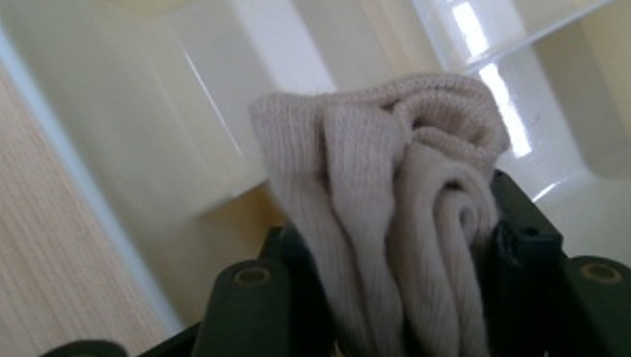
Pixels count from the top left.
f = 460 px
From the camera's viewpoint, the closer of the point at (475, 227) and the point at (119, 110) is the point at (475, 227).
In camera coordinates, the point at (146, 117) has a depth of 15.1 centimetres.
Going straight from the point at (146, 117) to the point at (39, 328) covers 7.8 centimetres.
Measured from the camera, the point at (361, 9) is 14.4 centimetres away.
Relative to the camera, the point at (209, 91) sits at a depth of 14.8 centimetres.
